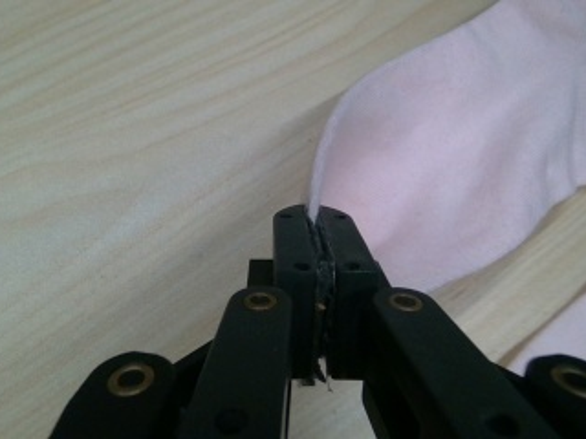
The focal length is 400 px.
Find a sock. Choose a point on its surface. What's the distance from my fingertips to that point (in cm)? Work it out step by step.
Where the fingertips would meet: at (308, 246), depth ≈ 11.4 cm
Sock: at (510, 114), depth ≈ 14.6 cm
Forward = object depth - fingertip depth = 14.6 - 11.4 = 3.2 cm
Right of the fingertips ≈ 7.8 cm
Down from the fingertips ≈ -4.7 cm
Total distance = √(forward² + right² + down²) = √(3.2² + 7.8² + (-4.7)²) = 9.7 cm
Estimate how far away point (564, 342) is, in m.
0.138
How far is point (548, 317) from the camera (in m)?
0.142
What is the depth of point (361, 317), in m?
0.079
